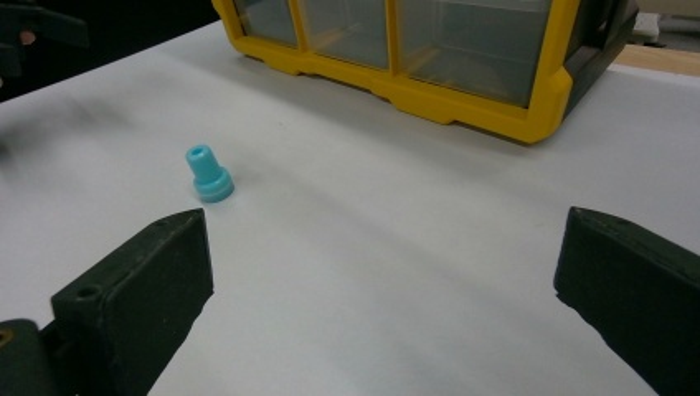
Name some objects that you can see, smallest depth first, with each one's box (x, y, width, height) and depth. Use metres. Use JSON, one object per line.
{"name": "yellow storage organizer box", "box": [213, 0, 424, 144], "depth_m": 0.233}
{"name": "turquoise plastic plug", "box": [187, 145, 47, 58], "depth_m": 0.251}

